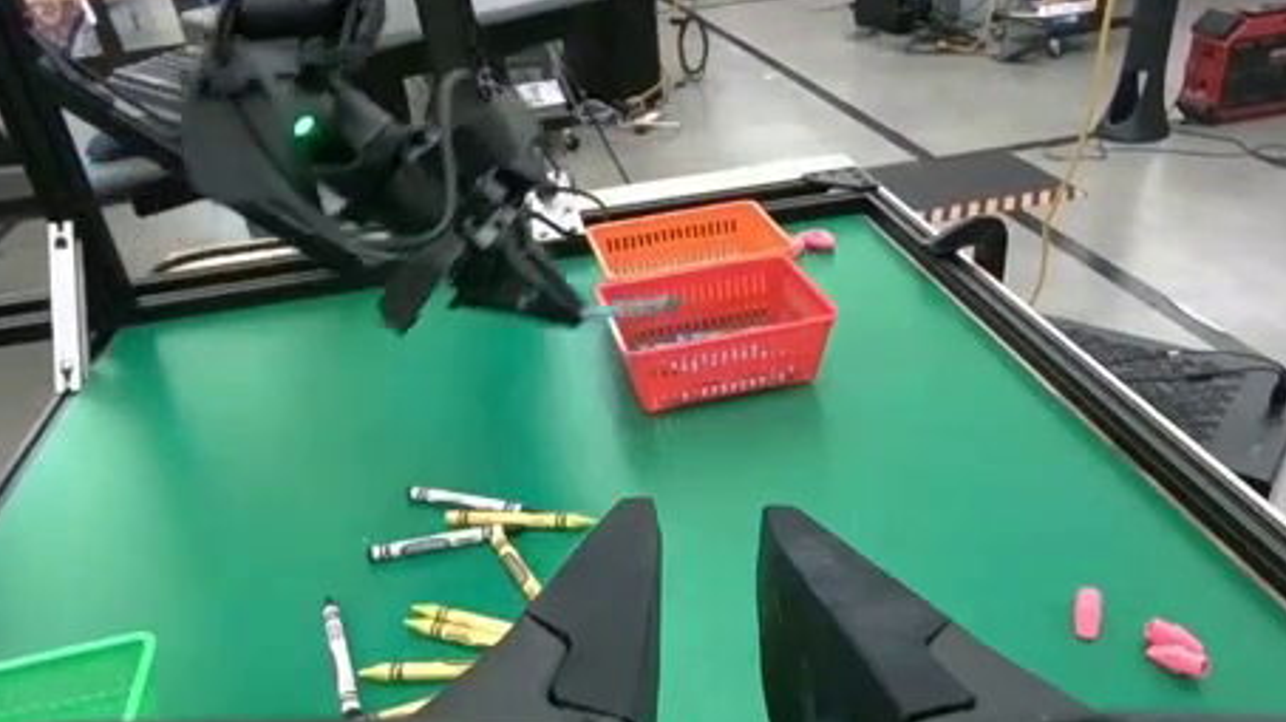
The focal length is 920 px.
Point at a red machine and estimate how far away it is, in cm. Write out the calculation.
Location: (1264, 49)
Opposite edges: (1260, 10), (1270, 115)
Apparent size = √((1270 - 1260)² + (115 - 10)²) = 105 px
Actual size ≈ 38.4 cm
Depth = focal length × actual size / apparent size = 920 × 38.4 / 105 = 336.5 cm
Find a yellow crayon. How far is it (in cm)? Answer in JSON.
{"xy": [463, 516], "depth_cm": 55.6}
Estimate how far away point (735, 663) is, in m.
0.449
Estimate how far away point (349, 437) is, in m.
0.642
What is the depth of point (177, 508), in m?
0.594
